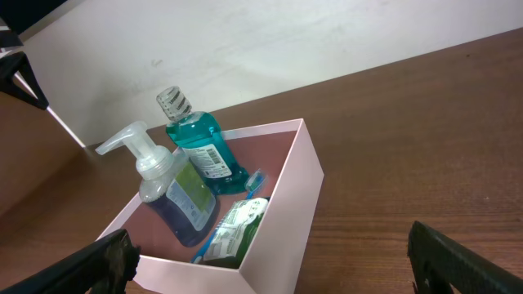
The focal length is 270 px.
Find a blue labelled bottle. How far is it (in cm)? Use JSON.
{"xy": [193, 130], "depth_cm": 33.4}
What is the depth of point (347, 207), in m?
0.301
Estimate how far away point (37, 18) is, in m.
0.757
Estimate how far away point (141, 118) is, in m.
0.834
